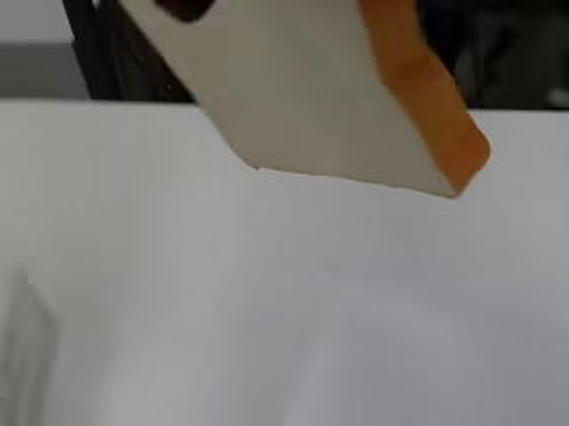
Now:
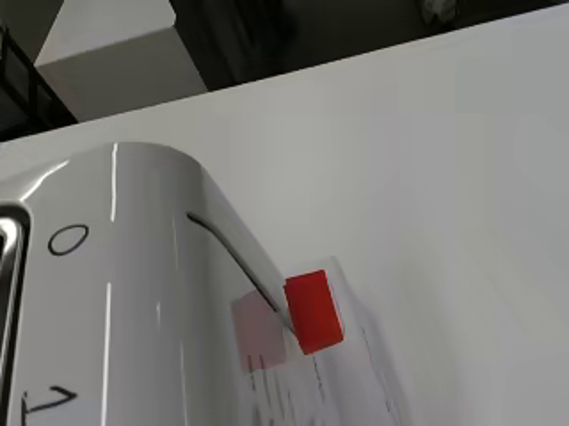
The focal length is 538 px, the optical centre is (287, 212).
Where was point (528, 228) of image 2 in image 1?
[208, 274]
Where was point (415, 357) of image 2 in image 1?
[63, 360]
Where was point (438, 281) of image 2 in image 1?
[117, 302]
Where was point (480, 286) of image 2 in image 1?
[147, 313]
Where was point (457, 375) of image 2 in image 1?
[88, 380]
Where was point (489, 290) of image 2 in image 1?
[152, 317]
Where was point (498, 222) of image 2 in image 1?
[189, 266]
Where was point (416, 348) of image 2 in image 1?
[69, 353]
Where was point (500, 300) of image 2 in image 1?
[155, 327]
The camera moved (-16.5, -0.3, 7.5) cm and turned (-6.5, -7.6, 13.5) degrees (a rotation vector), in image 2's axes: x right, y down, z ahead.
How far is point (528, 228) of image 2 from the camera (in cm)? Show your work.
Same point in image 1: (208, 274)
Lens distortion: small
Without the rotation = (208, 274) rotated by (6.5, 7.6, -13.5) degrees = (289, 221)
Disparity in x = 289 − 528 = -239 px
Pixels from centre = 289 − 287 = 2 px
Depth = (focal length × move right − pixels from centre × move ahead) / disparity = (538 × (-16.5) − 2 × 7.5) / (-239) = (-8877 − 15) / (-239) = -8892 / (-239) = 37.2 cm
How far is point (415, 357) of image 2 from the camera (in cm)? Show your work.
Same point in image 1: (63, 360)
Lens distortion: small
Without the rotation = (63, 360) rotated by (6.5, 7.6, -13.5) degrees = (178, 329)
Disparity in x = 178 − 415 = -237 px
Pixels from centre = 178 − 287 = -109 px
Depth = (focal length × move right − pixels from centre × move ahead) / disparity = (538 × (-16.5) − (-109) × 7.5) / (-237) = (-8877 − (-817.5)) / (-237) = -8059.5 / (-237) = 34.0 cm
